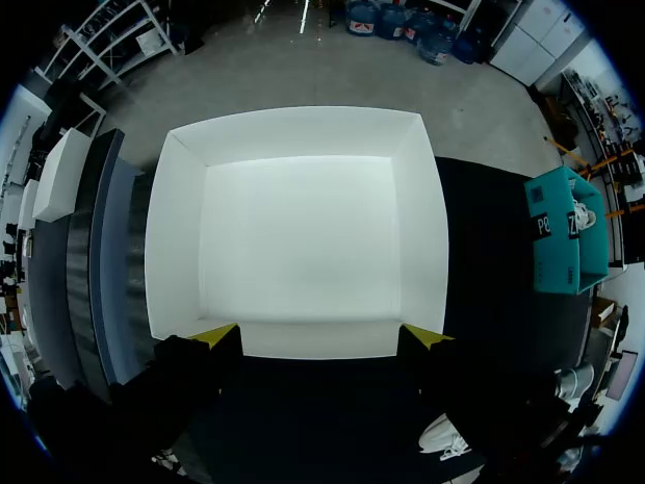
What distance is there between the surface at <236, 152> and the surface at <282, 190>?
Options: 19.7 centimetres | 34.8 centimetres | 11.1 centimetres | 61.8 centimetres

11.1 centimetres

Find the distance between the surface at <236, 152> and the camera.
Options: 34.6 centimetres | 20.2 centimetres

34.6 centimetres

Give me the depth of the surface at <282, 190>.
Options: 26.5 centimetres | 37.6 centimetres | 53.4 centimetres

37.6 centimetres

